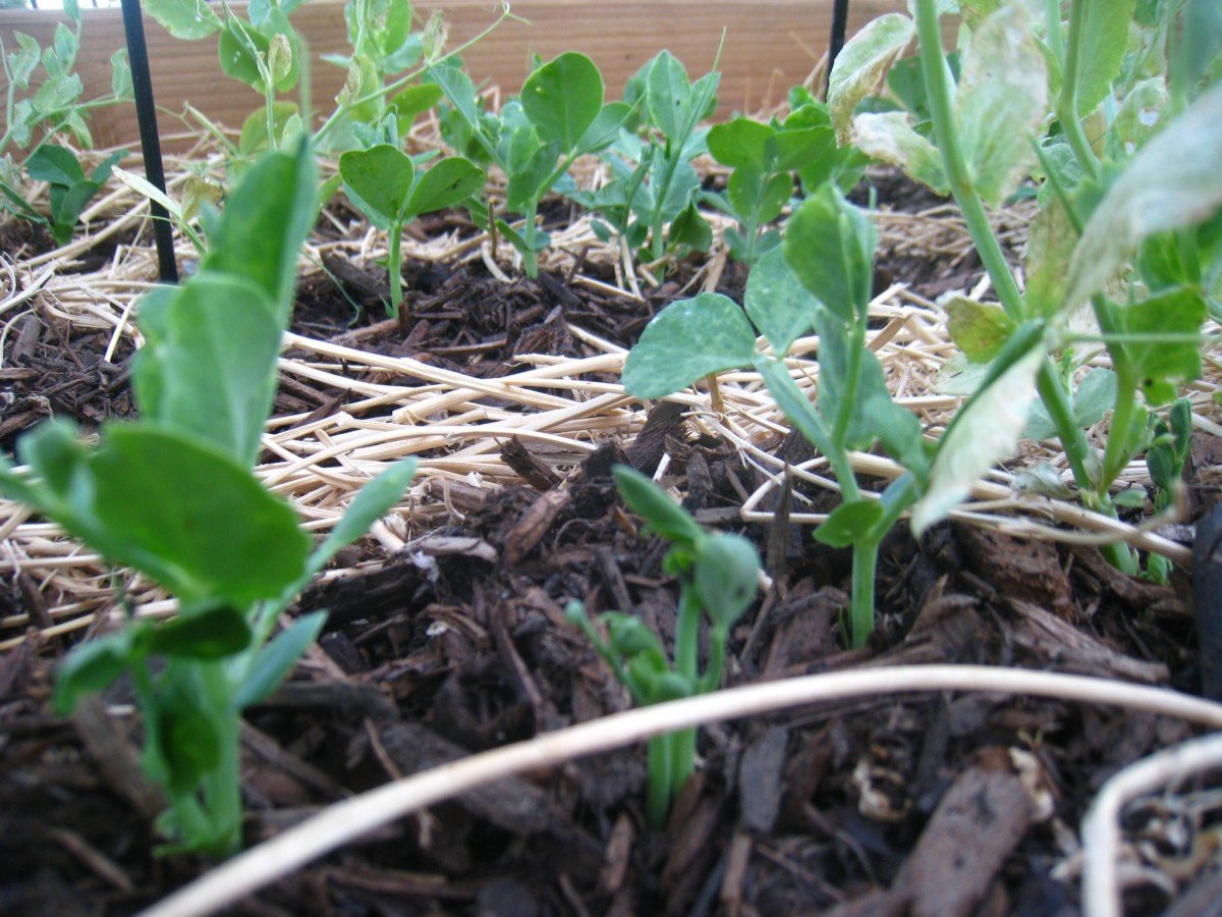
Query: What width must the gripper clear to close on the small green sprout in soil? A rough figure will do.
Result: 1 inch
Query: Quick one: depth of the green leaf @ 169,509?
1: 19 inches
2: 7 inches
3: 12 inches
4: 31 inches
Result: 2: 7 inches
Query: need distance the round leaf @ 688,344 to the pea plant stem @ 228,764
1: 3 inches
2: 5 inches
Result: 2: 5 inches
